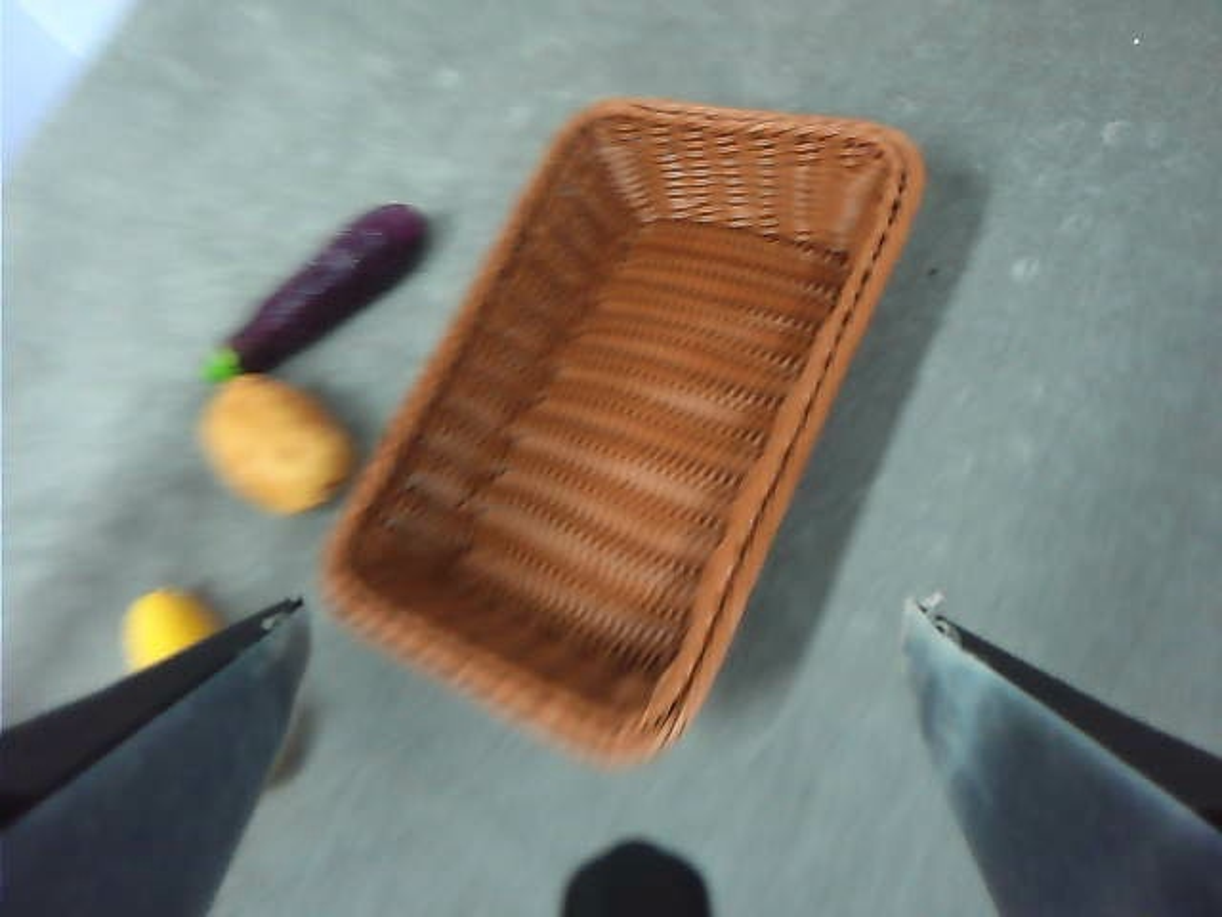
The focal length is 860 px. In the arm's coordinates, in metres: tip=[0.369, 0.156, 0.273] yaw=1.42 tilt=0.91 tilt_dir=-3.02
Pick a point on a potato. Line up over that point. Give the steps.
Potato: pixel (273, 444)
Going straight down, the gripper lands at: (820, 803)
Offset right in the image ~ -0.257 m
Offset up in the image ~ 0.174 m
Image right, in the arm's axes = (cos(yaw), sin(yaw)) = (cos(1.42), sin(1.42)) = (0.150, 0.989)
Image up, in the arm's axes = (-sin(yaw), cos(yaw)) = (-0.989, 0.150)
Move = offset right * image right + offset up * image up = -0.257 * (0.150, 0.989) + 0.174 * (-0.989, 0.150) = (-0.211, -0.228) m
New position = tip + move = (0.369, 0.156) + (-0.211, -0.228) = (0.158, -0.072) m
Length of the move = sqrt((-0.211)**2 + (-0.228)**2) = 0.311 m
Lined up to begin with (within 0.02 m)? 0.311 >= 0.02, so no
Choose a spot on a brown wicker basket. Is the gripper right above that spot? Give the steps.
Brown wicker basket: pixel (575, 491)
Going straight down, the gripper lands at: (820, 803)
Offset right in the image ~ -0.104 m
Offset up in the image ~ 0.144 m
Image right, in the arm's axes = (cos(yaw), sin(yaw)) = (cos(1.42), sin(1.42)) = (0.150, 0.989)
Image up, in the arm's axes = (-sin(yaw), cos(yaw)) = (-0.989, 0.150)
Move = offset right * image right + offset up * image up = -0.104 * (0.150, 0.989) + 0.144 * (-0.989, 0.150) = (-0.158, -0.081) m
New position = tip + move = (0.369, 0.156) + (-0.158, -0.081) = (0.211, 0.075) m
Length of the move = sqrt((-0.158)**2 + (-0.081)**2) = 0.178 m
Lined up (within 0.02 m)? 0.178 >= 0.02, so no
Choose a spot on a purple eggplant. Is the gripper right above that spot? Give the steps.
Purple eggplant: pixel (363, 262)
Going straight down, the gripper lands at: (820, 803)
Offset right in the image ~ -0.232 m
Offset up in the image ~ 0.298 m
Image right, in the arm's axes = (cos(yaw), sin(yaw)) = (cos(1.42), sin(1.42)) = (0.150, 0.989)
Image up, in the arm's axes = (-sin(yaw), cos(yaw)) = (-0.989, 0.150)
Move = offset right * image right + offset up * image up = -0.232 * (0.150, 0.989) + 0.298 * (-0.989, 0.150) = (-0.330, -0.185) m
New position = tip + move = (0.369, 0.156) + (-0.330, -0.185) = (0.039, -0.029) m
Length of the move = sqrt((-0.330)**2 + (-0.185)**2) = 0.378 m
Lined up (within 0.02 m)? 0.378 >= 0.02, so no
